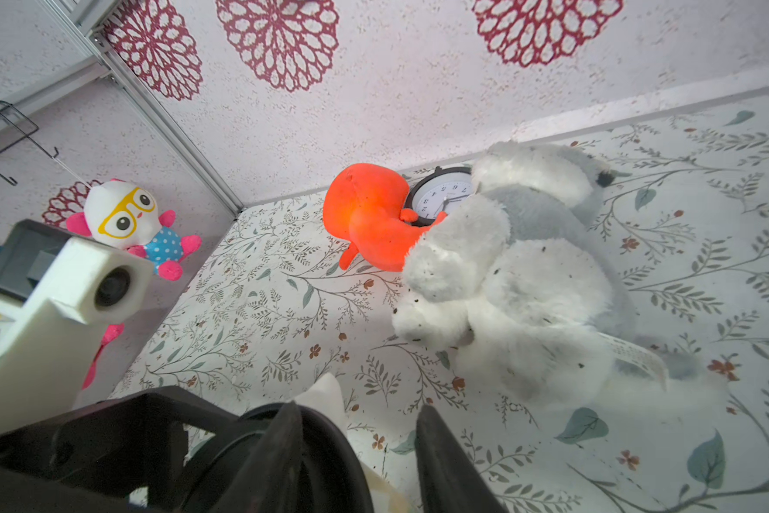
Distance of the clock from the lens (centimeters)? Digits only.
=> 40.9
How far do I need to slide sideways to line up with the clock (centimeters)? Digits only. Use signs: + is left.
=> -10.5
